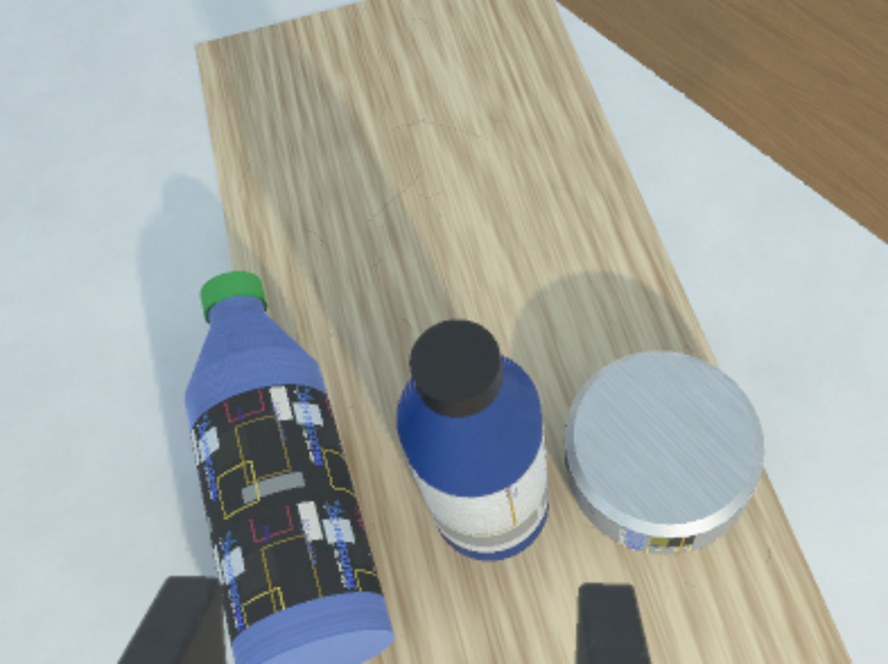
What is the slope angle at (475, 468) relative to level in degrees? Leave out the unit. 65
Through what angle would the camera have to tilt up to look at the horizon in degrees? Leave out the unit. 62
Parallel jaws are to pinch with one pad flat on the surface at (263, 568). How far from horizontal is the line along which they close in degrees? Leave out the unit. 77
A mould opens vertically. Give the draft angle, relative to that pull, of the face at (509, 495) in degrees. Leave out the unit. 0
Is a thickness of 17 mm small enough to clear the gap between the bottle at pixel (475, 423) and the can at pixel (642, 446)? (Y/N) N
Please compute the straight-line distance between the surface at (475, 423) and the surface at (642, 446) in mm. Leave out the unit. 115
